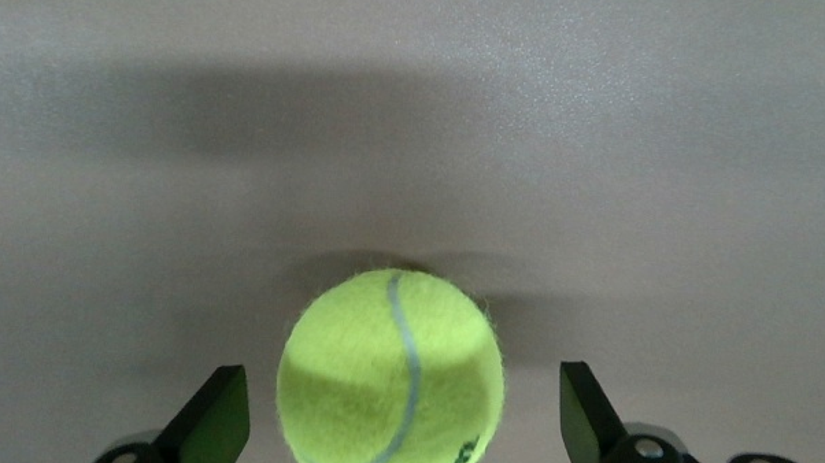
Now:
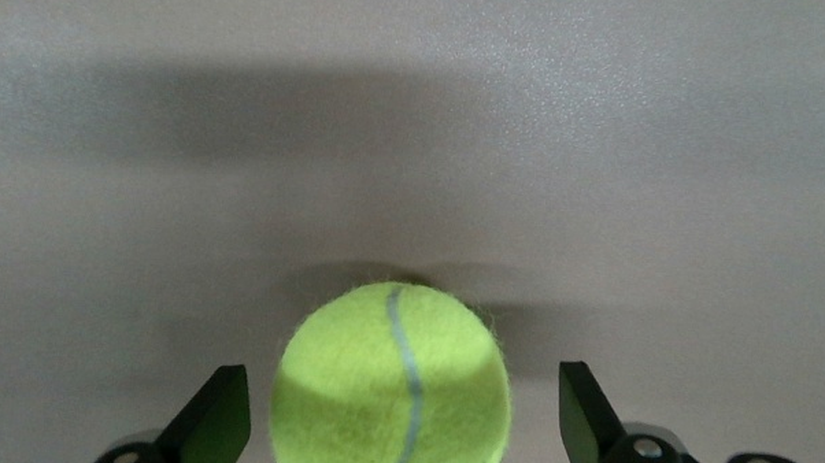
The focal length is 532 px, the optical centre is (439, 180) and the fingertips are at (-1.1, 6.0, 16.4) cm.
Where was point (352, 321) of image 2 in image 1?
[355, 303]
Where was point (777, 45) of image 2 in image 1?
[758, 45]
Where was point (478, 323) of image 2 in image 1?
[473, 307]
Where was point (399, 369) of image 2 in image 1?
[398, 347]
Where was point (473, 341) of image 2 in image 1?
[468, 323]
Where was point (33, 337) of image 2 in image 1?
[51, 323]
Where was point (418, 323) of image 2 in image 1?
[417, 306]
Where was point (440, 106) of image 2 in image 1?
[438, 103]
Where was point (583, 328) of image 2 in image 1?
[574, 314]
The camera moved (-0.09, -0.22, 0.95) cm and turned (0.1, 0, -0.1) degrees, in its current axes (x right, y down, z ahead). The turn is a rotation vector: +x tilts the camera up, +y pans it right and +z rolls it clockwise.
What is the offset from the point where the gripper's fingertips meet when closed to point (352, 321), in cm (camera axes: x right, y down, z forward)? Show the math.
Same point in image 1: (355, 303)
Lens distortion: small
Corrected for the turn = (355, 303) rotated by (-0.1, 0, 0.1) degrees = (355, 304)
Shift in y = 304 − 321 = -17 px
Pixels from centre = 304 − 180 = 124 px
Depth = (focal length × move down − pixels from centre × move ahead) ÷ shift = (532 × (-0.22) − 124 × 0.95) ÷ (-17) = (-117.04 − 117.8) ÷ (-17) = -234.84 ÷ (-17) = 13.8 cm
Right of the camera = (x − centre x) × depth ÷ focal length = (352 − 439) × 13.8 ÷ 532 = -2.3 cm
Down from the camera = (y − centre y) × depth ÷ focal length = (321 − 180) × 13.8 ÷ 532 = 3.7 cm
From the fingertips = (right, down, depth) − fingertips = (-2.3, 3.7, 13.8) − (-1.1, 6.0, 16.4) = (-1.2, -2.3, -2.6) cm
Is that point where the fingertips would close? no
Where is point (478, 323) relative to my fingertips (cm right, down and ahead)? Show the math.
Same point in image 1: (473, 307)
Lens distortion: small
Corrected for the turn = (473, 307) rotated by (-0.1, 0, 0.1) degrees = (473, 308)
Shift in y = 308 − 323 = -15 px
Pixels from centre = 308 − 180 = 128 px
Depth = (focal length × move down − pixels from centre × move ahead) ÷ shift = (532 × (-0.22) − 128 × 0.95) ÷ (-15) = (-117.04 − 121.6) ÷ (-15) = -238.64 ÷ (-15) = 15.9 cm
Right of the camera = (x − centre x) × depth ÷ focal length = (478 − 439) × 15.9 ÷ 532 = 1.2 cm
Down from the camera = (y − centre y) × depth ÷ focal length = (323 − 180) × 15.9 ÷ 532 = 4.3 cm
From the fingertips = (right, down, depth) − fingertips = (1.2, 4.3, 15.9) − (-1.1, 6.0, 16.4) = (2.3, -1.7, -0.5) cm
Is that point where the fingertips would close? maybe
